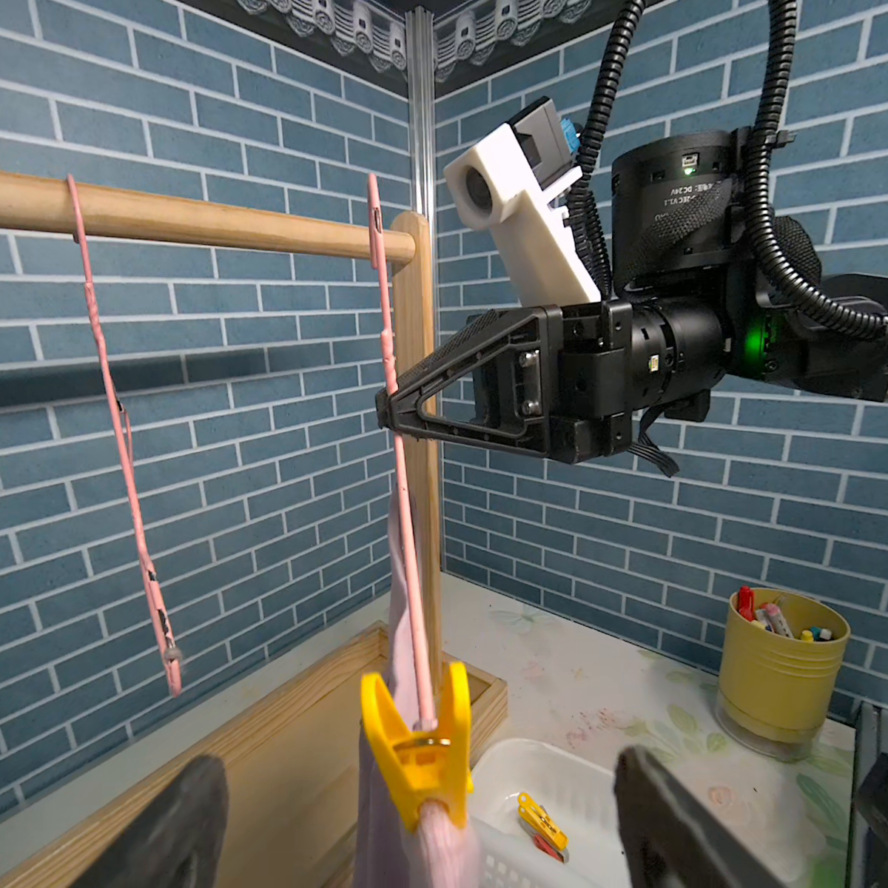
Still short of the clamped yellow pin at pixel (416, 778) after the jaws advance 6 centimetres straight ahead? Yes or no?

No.

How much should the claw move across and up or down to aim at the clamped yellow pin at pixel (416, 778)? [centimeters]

0.0 left / 5.1 down

